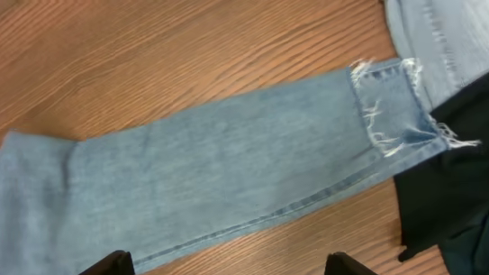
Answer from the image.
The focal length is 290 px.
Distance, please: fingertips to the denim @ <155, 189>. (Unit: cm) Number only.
32.6
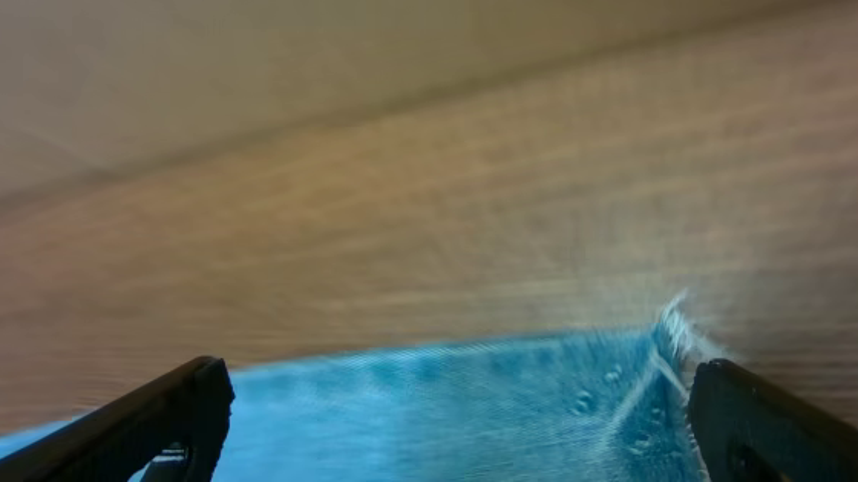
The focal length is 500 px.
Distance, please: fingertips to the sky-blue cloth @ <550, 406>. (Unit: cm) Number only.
6.6
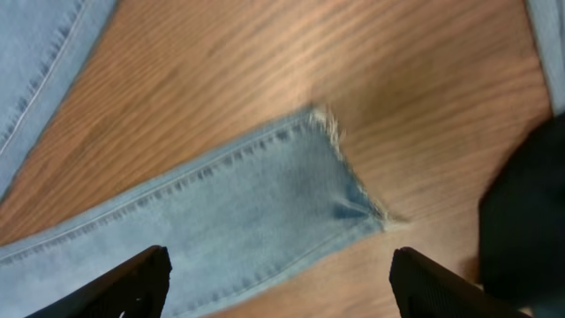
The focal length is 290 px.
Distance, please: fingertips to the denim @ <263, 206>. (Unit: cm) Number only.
18.1
